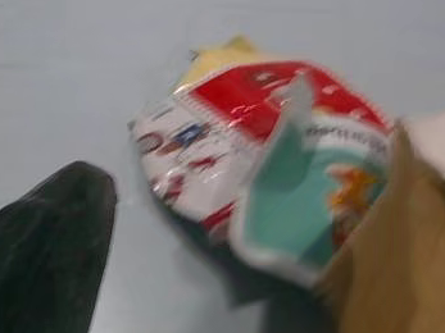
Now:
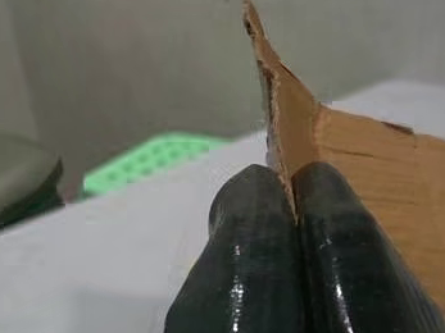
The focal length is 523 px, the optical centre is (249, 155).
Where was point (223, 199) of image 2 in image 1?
on the gripper
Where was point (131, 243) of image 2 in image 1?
[128, 19]
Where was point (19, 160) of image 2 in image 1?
out of view
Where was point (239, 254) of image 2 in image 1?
on the gripper
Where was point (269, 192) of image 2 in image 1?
on the gripper
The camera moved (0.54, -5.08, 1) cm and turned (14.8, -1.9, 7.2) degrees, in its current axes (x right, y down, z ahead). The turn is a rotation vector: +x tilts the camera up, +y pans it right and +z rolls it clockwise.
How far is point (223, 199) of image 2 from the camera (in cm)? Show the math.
In image 1: it moves with the camera, so can't triangulate
Depth ≈ 8.6 cm
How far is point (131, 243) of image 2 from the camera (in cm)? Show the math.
In image 1: (128, 19)
Lens distortion: small
Without the rotation = (128, 19) rotated by (-14.8, 1.9, -7.2) degrees = (142, 172)
Disparity in y = 172 − 243 = -71 px
Pixels from centre = 172 − 155 = 17 px
Depth = (focal length × move down − pixels from centre × move ahead) / disparity = (523 × (-5.08) − 17 × 1) / (-71) = (-2656.84 − 17) / (-71) = -2673.84 / (-71) = 37.7 cm
